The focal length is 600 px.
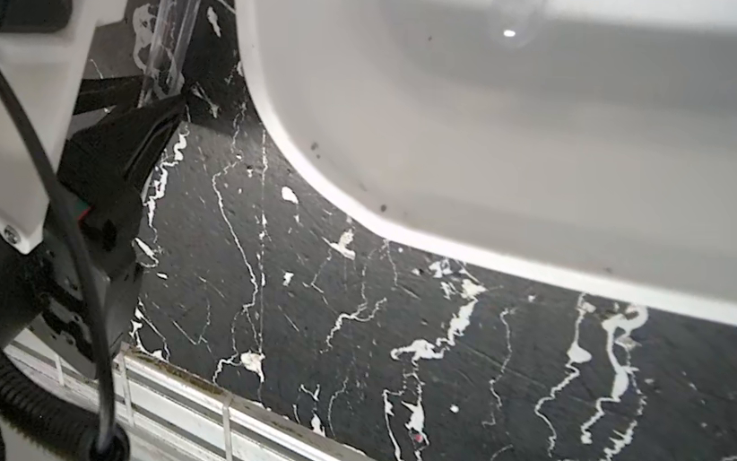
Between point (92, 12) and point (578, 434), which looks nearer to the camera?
point (92, 12)

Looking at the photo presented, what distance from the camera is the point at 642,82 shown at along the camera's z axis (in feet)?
0.639

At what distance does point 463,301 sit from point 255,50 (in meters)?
0.139

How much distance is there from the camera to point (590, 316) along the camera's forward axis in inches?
9.55

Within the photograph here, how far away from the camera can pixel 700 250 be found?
156 millimetres

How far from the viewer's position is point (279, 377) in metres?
0.317

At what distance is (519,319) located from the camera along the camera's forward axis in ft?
0.830

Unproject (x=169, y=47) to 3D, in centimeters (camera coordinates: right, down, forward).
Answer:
(-8.4, -7.2, 23.6)

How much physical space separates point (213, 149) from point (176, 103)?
0.088ft

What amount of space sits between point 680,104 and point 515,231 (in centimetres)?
6.7

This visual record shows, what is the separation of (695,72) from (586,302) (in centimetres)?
8.2

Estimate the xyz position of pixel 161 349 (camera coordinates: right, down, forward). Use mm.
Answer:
(-122, 65, 342)

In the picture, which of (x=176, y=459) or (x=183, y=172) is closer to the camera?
(x=183, y=172)

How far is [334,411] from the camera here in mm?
315

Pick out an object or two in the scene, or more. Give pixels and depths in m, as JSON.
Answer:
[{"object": "white tub", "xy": [300, 139], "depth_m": 0.164}]

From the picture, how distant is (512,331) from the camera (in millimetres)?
257

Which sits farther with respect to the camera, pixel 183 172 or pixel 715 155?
pixel 183 172

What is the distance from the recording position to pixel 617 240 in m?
0.160
